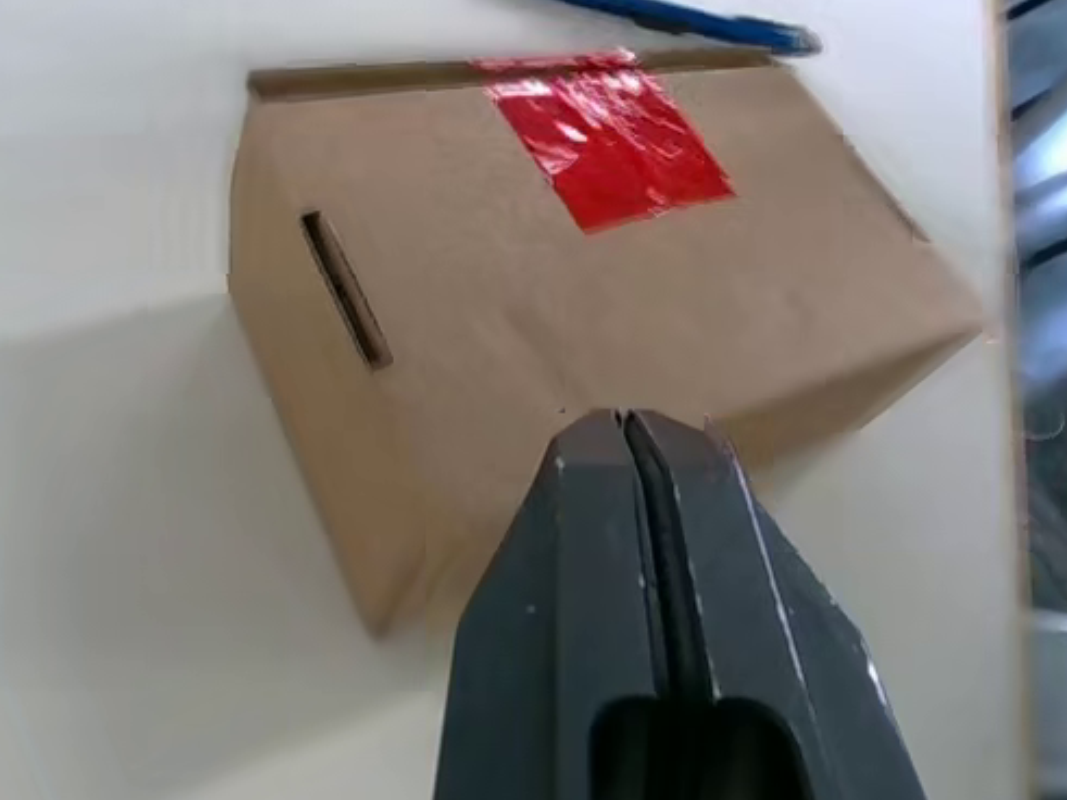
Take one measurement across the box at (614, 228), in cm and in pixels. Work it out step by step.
Actual span: about 14.4 cm
Edges: (266, 374), (839, 135)
Span in pixels = sqrt((839 - 266)^2 + (374 - 135)^2) = 621 px
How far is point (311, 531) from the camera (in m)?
0.166
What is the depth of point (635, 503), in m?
0.072
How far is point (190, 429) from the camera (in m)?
0.169
